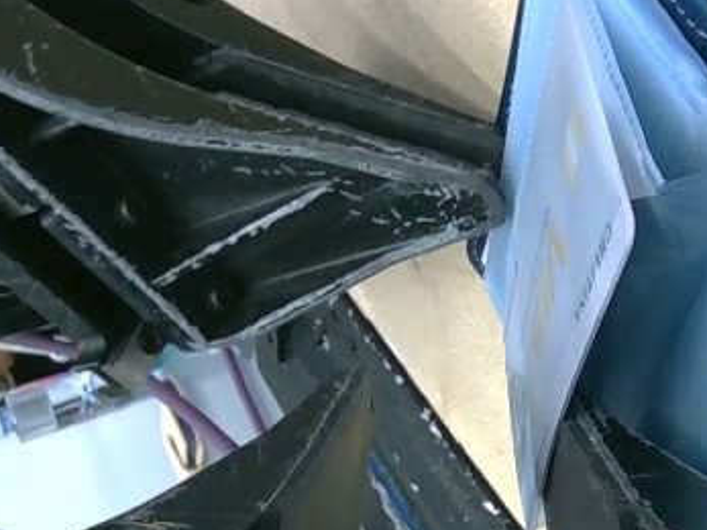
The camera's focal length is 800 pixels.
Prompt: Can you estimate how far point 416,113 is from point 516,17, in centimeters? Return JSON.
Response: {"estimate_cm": 2.9}

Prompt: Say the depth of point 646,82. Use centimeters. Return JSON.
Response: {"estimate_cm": 11.5}

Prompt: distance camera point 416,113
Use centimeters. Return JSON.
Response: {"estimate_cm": 17.6}

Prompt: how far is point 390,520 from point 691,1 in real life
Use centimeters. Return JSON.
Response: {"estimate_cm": 24.9}

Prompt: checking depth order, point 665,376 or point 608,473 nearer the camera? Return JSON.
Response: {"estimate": "point 608,473"}

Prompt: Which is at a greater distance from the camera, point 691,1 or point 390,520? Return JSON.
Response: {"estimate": "point 390,520"}

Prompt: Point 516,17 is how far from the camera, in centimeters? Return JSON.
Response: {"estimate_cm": 16.7}

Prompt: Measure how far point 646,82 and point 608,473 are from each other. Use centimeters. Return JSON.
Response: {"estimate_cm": 5.9}

